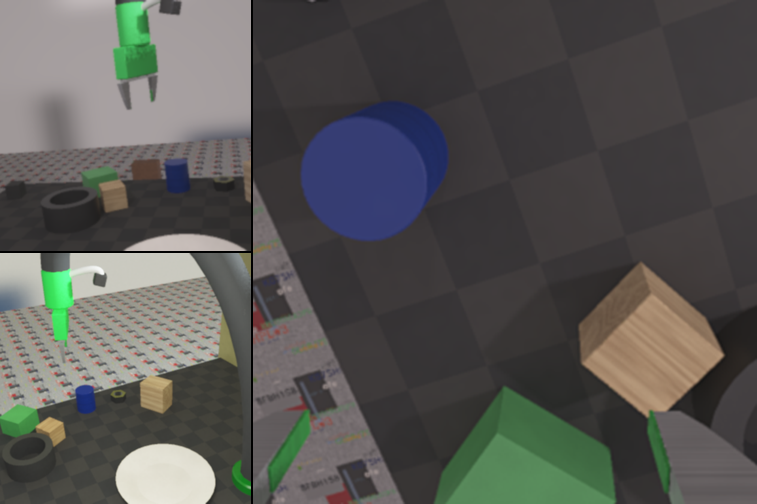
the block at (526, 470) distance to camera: 13.9 in
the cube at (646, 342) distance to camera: 13.1 in
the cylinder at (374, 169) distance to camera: 11.8 in
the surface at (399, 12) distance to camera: 13.4 in
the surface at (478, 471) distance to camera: 14.0 in
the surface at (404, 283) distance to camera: 15.0 in
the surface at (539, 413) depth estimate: 15.4 in
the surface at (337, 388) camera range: 57.6 in
